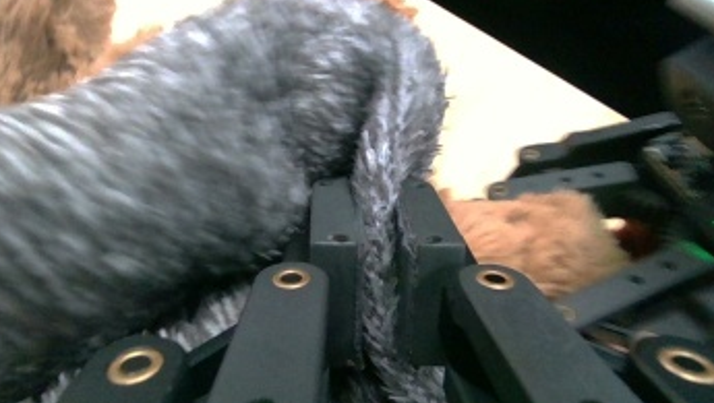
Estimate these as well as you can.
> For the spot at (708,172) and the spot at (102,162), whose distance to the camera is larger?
the spot at (708,172)
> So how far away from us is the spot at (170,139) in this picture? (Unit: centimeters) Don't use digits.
nine centimetres
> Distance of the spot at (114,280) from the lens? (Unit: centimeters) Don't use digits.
eight centimetres
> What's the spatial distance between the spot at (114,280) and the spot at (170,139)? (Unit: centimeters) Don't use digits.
three centimetres
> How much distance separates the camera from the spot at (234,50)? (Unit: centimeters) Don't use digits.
ten centimetres
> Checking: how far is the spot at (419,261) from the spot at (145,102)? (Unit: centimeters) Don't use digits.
six centimetres
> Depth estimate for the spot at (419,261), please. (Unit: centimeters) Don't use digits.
eight centimetres
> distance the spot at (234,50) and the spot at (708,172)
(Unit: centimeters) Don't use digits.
sixteen centimetres
